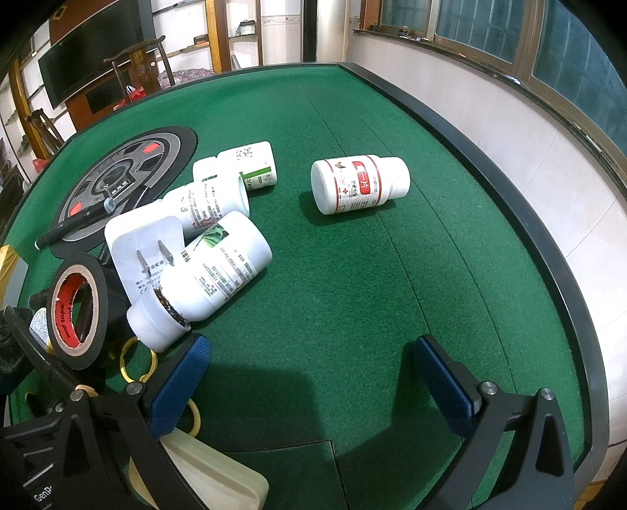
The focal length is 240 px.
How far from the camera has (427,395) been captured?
0.10 metres

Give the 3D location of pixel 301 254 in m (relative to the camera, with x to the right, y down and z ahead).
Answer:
(-0.006, -0.006, 0.144)

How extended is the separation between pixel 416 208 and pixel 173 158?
0.24 metres

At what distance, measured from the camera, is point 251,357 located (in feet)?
0.36

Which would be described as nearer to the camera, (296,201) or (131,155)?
(296,201)

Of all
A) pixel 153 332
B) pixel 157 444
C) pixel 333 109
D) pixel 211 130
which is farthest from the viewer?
pixel 333 109

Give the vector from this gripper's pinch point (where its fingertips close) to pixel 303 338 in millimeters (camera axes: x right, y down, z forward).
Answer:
(-6, 1, -12)

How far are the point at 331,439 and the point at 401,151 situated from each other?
0.25m

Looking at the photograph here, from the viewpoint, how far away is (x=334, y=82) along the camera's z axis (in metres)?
0.36

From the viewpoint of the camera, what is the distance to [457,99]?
29.99 inches

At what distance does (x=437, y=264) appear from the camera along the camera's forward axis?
0.14 meters

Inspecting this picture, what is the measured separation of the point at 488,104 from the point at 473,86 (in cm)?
11.9

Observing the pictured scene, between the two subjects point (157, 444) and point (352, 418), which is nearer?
point (157, 444)

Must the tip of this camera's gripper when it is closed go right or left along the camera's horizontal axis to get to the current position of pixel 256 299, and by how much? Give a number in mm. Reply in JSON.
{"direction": "left", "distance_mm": 32}

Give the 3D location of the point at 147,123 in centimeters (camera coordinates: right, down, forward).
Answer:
(-28.3, -24.2, 28.9)

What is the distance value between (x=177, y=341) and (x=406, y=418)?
12.4 cm

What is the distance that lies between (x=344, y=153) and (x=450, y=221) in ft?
0.37

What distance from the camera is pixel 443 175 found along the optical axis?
0.20 metres

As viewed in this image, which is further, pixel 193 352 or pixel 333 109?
pixel 333 109

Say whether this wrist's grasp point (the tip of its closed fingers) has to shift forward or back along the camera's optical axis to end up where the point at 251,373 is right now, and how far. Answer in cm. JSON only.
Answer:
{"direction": "back", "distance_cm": 2.3}

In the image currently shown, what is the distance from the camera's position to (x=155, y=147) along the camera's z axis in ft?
0.75

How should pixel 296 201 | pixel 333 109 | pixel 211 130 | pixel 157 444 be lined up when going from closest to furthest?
pixel 157 444 < pixel 296 201 < pixel 211 130 < pixel 333 109

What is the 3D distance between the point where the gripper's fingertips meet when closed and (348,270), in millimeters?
40

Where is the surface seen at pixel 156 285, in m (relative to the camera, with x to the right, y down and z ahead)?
(-0.074, 0.010, 0.097)

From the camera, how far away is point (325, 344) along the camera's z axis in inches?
4.53

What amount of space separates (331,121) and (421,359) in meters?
0.26

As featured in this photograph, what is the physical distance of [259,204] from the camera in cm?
16.7
